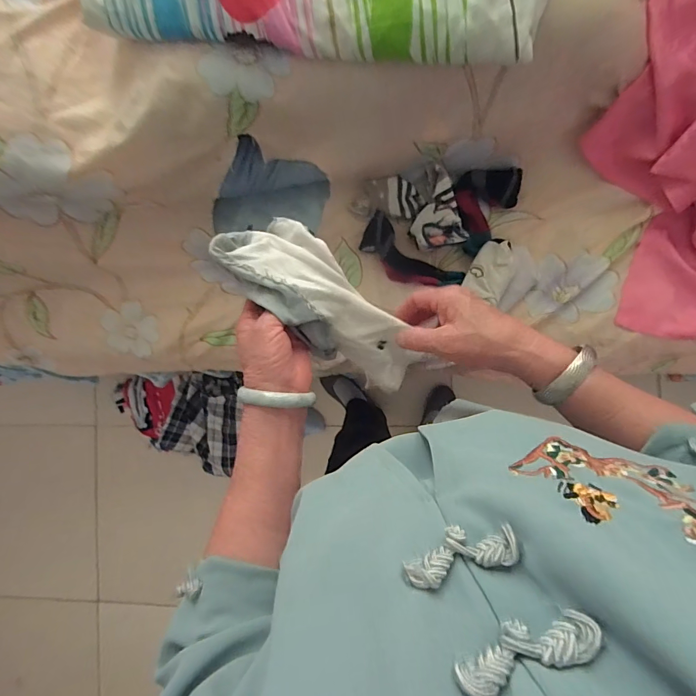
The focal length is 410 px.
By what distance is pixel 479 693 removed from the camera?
5.53 inches

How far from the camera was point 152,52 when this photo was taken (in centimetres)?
52.1

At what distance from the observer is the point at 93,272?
725 mm

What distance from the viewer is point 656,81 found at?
1.804 ft

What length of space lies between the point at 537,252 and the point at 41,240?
0.832 metres

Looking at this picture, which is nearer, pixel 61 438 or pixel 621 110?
pixel 621 110

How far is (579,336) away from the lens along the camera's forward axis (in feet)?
2.267

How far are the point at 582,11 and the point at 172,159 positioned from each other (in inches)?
22.01

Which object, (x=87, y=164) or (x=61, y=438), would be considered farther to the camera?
(x=61, y=438)

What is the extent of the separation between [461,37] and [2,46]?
1.879 feet

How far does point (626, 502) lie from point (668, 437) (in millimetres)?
146

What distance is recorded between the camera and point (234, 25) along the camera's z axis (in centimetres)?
48.0

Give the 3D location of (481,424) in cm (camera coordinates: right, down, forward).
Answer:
(9.7, 5.5, 29.4)

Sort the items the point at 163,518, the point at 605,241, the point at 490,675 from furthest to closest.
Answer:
the point at 163,518, the point at 605,241, the point at 490,675

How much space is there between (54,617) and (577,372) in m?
1.735

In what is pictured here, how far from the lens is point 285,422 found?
1.186 feet

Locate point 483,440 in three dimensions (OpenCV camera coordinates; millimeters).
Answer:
(89, 61, 268)

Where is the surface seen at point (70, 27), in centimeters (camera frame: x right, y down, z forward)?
(-37.4, -43.2, 54.7)

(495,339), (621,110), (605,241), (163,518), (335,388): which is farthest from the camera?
(163,518)

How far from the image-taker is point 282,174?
66.4cm

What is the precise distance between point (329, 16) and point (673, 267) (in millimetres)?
632

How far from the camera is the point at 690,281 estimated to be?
0.653 meters

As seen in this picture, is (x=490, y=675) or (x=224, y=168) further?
(x=224, y=168)
